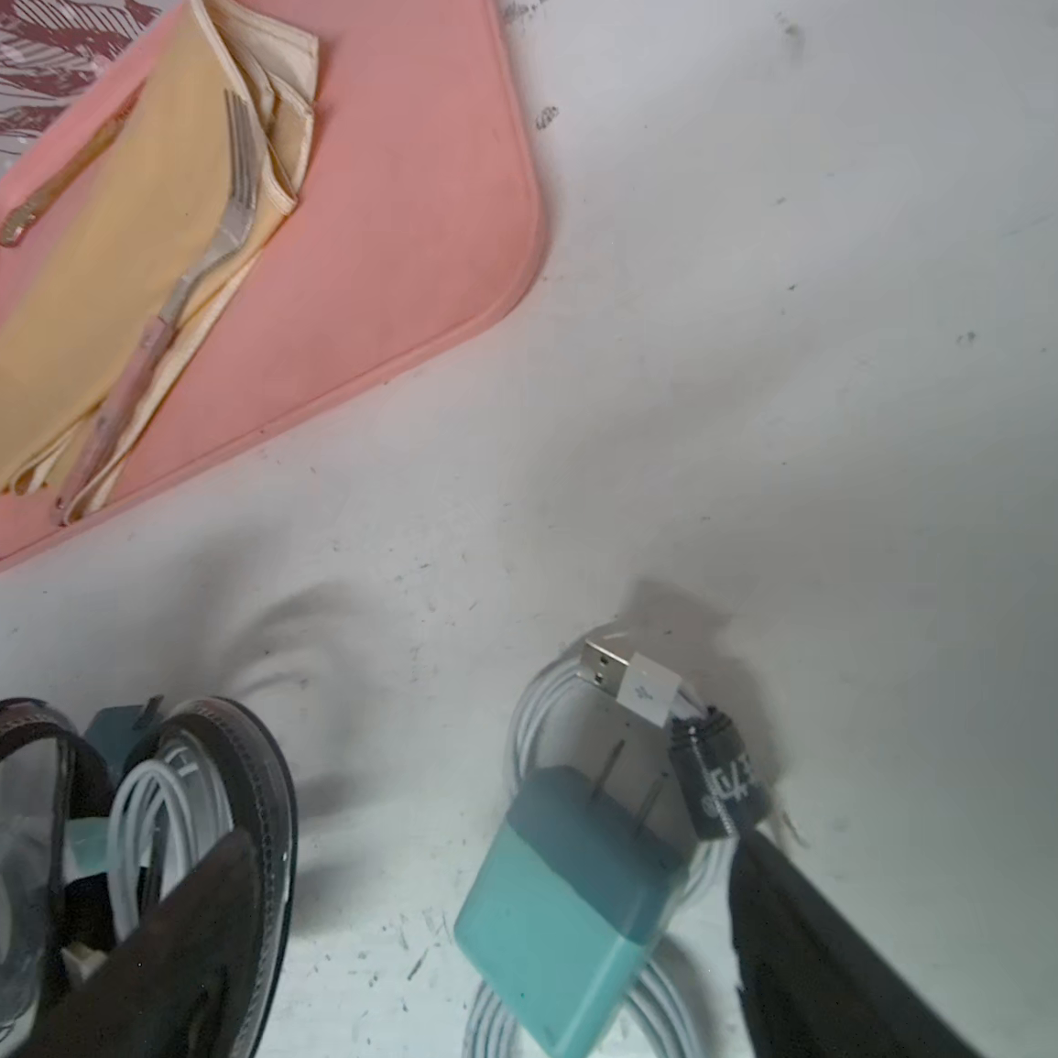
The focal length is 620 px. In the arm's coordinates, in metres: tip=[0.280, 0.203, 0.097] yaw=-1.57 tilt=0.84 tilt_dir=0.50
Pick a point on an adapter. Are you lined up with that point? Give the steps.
Adapter: pixel (570, 901)
Going straight down, the gripper lands at: (646, 781)
Gap right in the image ~ -0.010 m
Gap up in the image ~ -0.020 m
Image right, in the arm's axes = (cos(yaw), sin(yaw)) = (cos(-1.57), sin(-1.57)) = (0.001, -1.000)
Image up, in the arm's axes = (-sin(yaw), cos(yaw)) = (1.000, 0.001)
Move = gap right * image right + gap up * image up = -0.010 * (0.001, -1.000) + (-0.020) * (1.000, 0.001) = (-0.020, 0.010) m
New position = tip + move = (0.280, 0.203) + (-0.020, 0.010) = (0.260, 0.213) m
Length of the move = sqrt((-0.020)**2 + 0.010**2) = 0.022 m
Lined up (within 0.02 m)? 0.022 >= 0.02, so no
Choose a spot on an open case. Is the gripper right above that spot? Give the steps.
Open case: pixel (236, 756)
Going straight down, the gripper lands at: (646, 781)
Gap right in the image ~ -0.099 m
Gap up in the image ~ 0.006 m
Image right, in the arm's axes = (cos(yaw), sin(yaw)) = (cos(-1.57), sin(-1.57)) = (0.001, -1.000)
Image up, in the arm's axes = (-sin(yaw), cos(yaw)) = (1.000, 0.001)
Move = gap right * image right + gap up * image up = -0.099 * (0.001, -1.000) + 0.006 * (1.000, 0.001) = (0.006, 0.099) m
New position = tip + move = (0.280, 0.203) + (0.006, 0.099) = (0.286, 0.302) m
Length of the move = sqrt(0.006**2 + 0.099**2) = 0.099 m
Lined up (within 0.02 m)? 0.099 >= 0.02, so no
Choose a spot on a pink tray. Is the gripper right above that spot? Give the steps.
Pink tray: pixel (475, 251)
Going straight down, the gripper lands at: (646, 781)
Gap right in the image ~ -0.052 m
Gap up in the image ~ 0.169 m
Image right, in the arm's axes = (cos(yaw), sin(yaw)) = (cos(-1.57), sin(-1.57)) = (0.001, -1.000)
Image up, in the arm's axes = (-sin(yaw), cos(yaw)) = (1.000, 0.001)
Move = gap right * image right + gap up * image up = -0.052 * (0.001, -1.000) + 0.169 * (1.000, 0.001) = (0.169, 0.052) m
New position = tip + move = (0.280, 0.203) + (0.169, 0.052) = (0.449, 0.255) m
Length of the move = sqrt(0.169**2 + 0.052**2) = 0.177 m
Lined up (within 0.02 m)? 0.177 >= 0.02, so no
